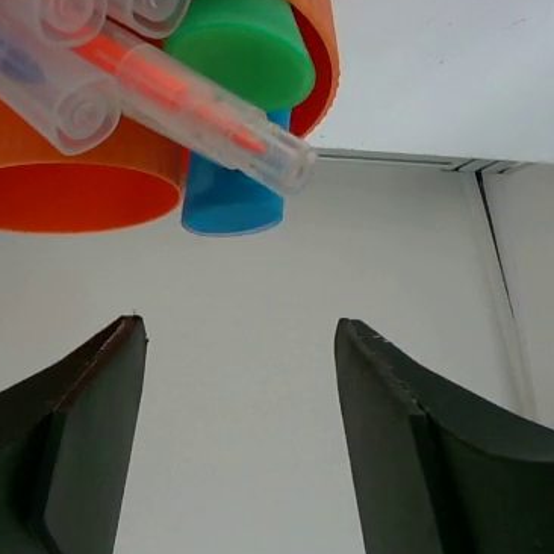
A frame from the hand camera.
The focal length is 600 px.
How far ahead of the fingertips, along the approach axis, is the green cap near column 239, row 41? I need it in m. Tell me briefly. The green cap near column 239, row 41: 0.018 m.
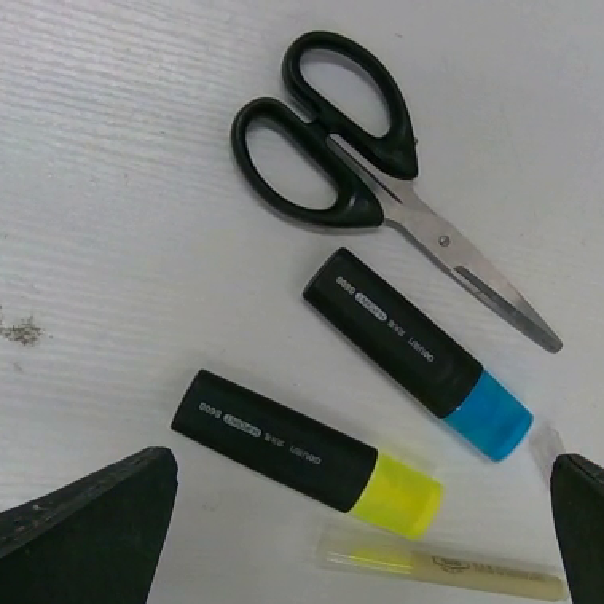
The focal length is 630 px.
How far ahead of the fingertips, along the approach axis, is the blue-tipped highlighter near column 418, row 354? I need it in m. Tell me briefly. The blue-tipped highlighter near column 418, row 354: 0.078 m.
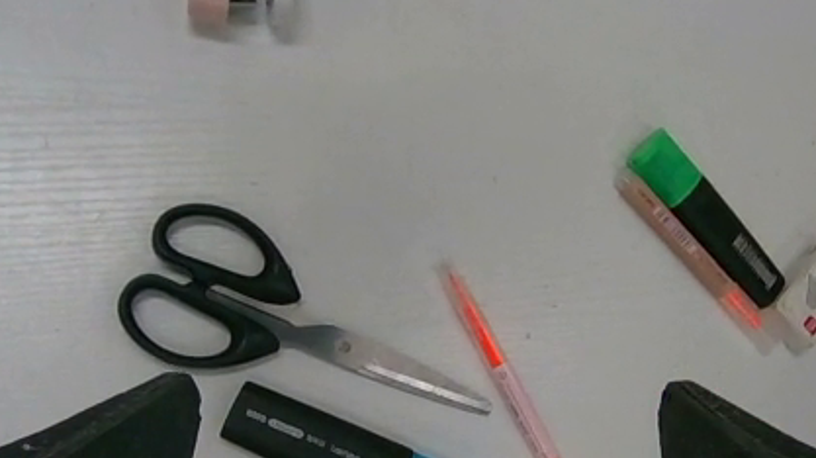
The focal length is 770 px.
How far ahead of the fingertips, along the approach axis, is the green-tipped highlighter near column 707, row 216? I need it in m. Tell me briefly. The green-tipped highlighter near column 707, row 216: 0.192 m.
